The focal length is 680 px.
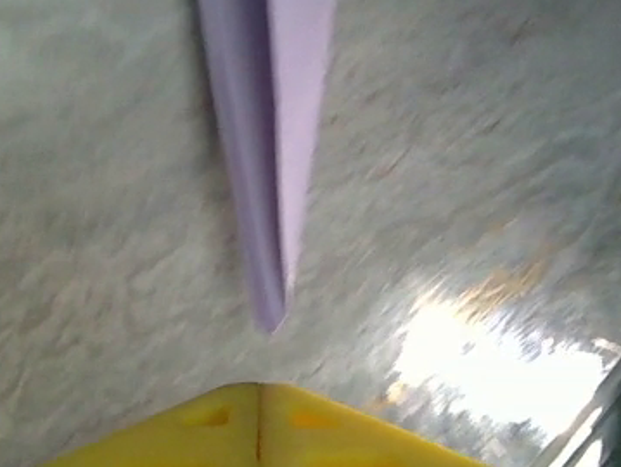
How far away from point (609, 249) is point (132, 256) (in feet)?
0.583

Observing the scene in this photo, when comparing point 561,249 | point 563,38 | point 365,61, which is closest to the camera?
point 365,61

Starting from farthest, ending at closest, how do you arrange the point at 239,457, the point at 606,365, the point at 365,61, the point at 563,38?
the point at 606,365
the point at 563,38
the point at 365,61
the point at 239,457

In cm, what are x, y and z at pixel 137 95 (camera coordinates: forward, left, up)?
(9.1, 2.4, 1.9)

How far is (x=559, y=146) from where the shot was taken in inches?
7.21

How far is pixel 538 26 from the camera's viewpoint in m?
0.159

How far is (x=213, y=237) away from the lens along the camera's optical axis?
0.110m

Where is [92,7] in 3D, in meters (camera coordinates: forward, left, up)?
(0.083, 0.028, 0.029)

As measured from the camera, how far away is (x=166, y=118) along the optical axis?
0.315 ft

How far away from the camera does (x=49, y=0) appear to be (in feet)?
0.258

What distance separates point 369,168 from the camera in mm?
131

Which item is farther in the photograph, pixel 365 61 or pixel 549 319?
pixel 549 319

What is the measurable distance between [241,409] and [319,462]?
14 millimetres

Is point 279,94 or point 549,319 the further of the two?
point 549,319

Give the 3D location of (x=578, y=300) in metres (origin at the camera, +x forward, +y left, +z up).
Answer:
(0.223, -0.083, -0.020)

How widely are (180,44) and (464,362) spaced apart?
0.400 feet

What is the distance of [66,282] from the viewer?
0.093 metres

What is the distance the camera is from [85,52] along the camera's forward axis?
84 millimetres

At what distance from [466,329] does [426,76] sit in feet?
0.235

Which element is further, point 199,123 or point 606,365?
point 606,365

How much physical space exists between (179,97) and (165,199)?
0.015 m

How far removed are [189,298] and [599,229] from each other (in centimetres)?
15.3

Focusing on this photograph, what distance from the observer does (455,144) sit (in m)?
0.149
